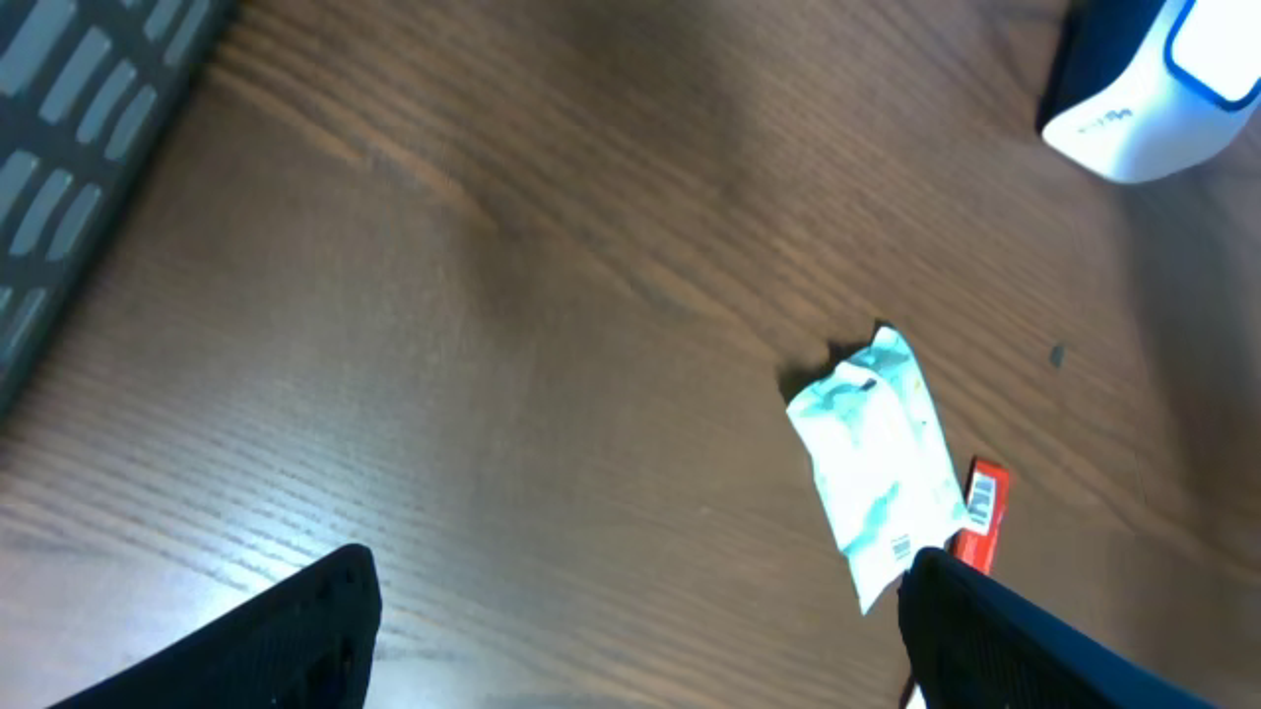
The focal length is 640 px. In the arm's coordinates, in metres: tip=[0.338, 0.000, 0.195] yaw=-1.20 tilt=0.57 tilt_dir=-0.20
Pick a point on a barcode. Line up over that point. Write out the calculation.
Barcode: at (982, 483)
Spot straight below the gripper: (481, 436)
Error right in the image ≈ 0.290 m
Error up in the image ≈ -0.035 m
Image right, in the arm's axes = (cos(yaw), sin(yaw)) = (cos(-1.20), sin(-1.20)) = (0.362, -0.932)
Image up, in the arm's axes = (-sin(yaw), cos(yaw)) = (0.932, 0.362)
Move = error right * image right + error up * image up = 0.290 * (0.362, -0.932) + (-0.035) * (0.932, 0.362) = (0.072, -0.283) m
Goal = tip + move = (0.338, 0.000) + (0.072, -0.283) = (0.410, -0.283) m
Distance to move = sqrt(0.072^2 + (-0.283)^2) = 0.292 m
Lined up to begin with (within 0.02 m)? 0.292 >= 0.02, so no
